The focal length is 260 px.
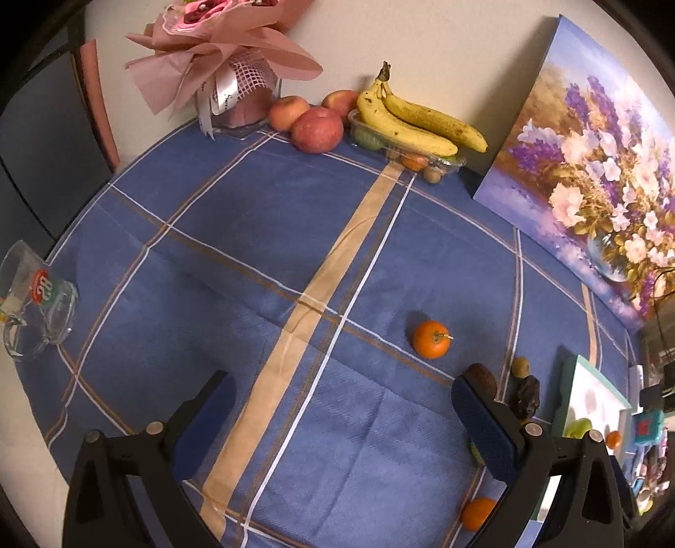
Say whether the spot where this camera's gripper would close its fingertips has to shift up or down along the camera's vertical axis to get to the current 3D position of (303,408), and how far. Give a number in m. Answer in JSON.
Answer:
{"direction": "down", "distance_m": 0.058}

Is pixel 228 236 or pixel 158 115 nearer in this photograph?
pixel 228 236

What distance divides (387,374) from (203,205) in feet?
0.925

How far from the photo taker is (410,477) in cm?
18.4

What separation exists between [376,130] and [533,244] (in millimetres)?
314

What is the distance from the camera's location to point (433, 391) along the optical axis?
222 mm

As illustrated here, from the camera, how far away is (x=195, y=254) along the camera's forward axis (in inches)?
9.53

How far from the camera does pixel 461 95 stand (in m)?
0.291

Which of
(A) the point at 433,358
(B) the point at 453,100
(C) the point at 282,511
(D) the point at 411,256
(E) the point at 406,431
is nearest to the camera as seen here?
(C) the point at 282,511

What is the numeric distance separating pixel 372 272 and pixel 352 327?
0.064 meters

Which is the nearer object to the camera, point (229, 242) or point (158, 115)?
point (229, 242)

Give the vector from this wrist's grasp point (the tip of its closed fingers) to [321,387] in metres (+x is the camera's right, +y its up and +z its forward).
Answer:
(-0.016, -0.042, 0.079)

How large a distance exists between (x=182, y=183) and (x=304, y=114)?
198 mm

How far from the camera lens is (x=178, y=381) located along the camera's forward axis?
18.8 centimetres

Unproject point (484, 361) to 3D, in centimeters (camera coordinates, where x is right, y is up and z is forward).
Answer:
(15.5, -7.0, 24.3)

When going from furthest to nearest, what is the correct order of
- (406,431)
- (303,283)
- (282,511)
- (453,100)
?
(453,100) > (303,283) > (406,431) > (282,511)

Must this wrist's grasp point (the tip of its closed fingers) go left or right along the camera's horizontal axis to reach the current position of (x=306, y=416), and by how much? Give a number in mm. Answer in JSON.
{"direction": "left", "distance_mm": 28}

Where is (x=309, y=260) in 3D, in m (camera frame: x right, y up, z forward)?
(-0.033, 0.037, 0.259)

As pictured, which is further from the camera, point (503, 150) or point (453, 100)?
point (453, 100)

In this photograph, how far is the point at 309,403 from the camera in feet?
0.662

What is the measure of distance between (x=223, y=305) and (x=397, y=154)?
1.067ft

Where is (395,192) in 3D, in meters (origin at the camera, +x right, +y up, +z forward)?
(0.073, 0.141, 0.325)

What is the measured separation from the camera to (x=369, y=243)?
279 mm

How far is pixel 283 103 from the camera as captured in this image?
31.6cm

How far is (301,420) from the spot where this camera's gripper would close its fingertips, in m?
0.099

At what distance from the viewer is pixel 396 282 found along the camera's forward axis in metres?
0.264

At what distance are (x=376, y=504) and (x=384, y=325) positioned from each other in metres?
0.169
